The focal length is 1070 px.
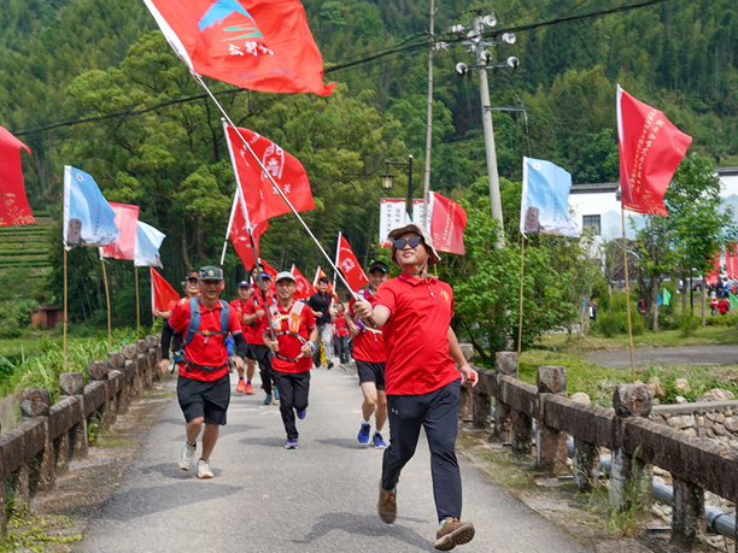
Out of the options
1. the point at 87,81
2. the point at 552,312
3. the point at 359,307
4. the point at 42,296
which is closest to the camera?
the point at 359,307

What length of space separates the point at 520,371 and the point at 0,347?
29.4 m

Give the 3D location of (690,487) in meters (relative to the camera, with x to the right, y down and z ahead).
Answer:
(2.04, 1.34, 6.85)

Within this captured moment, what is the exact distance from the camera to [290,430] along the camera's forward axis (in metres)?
11.9

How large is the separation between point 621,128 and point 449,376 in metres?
4.39

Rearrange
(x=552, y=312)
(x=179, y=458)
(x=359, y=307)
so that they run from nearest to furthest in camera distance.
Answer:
1. (x=359, y=307)
2. (x=179, y=458)
3. (x=552, y=312)

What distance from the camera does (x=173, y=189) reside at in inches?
2024

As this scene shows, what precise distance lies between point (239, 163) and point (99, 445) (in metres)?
3.66

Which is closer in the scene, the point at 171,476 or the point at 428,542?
the point at 428,542

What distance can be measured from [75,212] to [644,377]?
9836mm

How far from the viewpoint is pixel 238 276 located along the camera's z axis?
60.4 meters

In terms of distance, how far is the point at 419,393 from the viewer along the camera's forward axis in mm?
6914

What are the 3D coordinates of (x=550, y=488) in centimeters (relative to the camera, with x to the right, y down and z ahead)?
(153, 179, 907)

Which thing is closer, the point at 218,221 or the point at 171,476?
the point at 171,476

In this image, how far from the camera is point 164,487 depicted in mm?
9225

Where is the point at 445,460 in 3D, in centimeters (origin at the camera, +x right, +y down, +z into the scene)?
(48, 117, 680)

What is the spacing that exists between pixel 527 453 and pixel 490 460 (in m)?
0.39

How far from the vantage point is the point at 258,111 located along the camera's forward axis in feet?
171

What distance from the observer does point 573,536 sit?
7.28 meters

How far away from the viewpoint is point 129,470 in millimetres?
10214

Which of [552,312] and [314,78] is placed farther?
[552,312]

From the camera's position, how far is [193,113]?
5071cm

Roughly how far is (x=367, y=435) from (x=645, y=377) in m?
7.88
